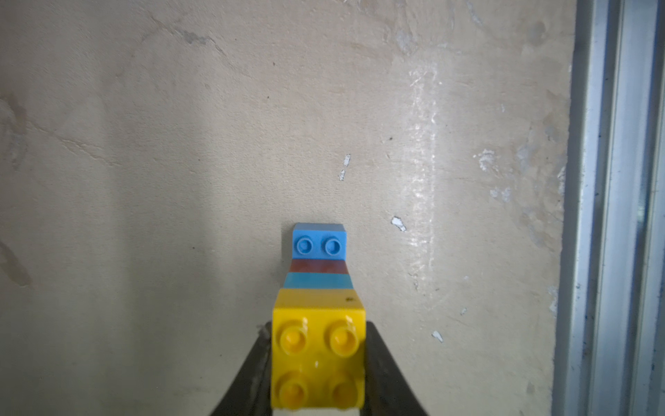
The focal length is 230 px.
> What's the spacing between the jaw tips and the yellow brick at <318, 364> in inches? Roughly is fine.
1 in
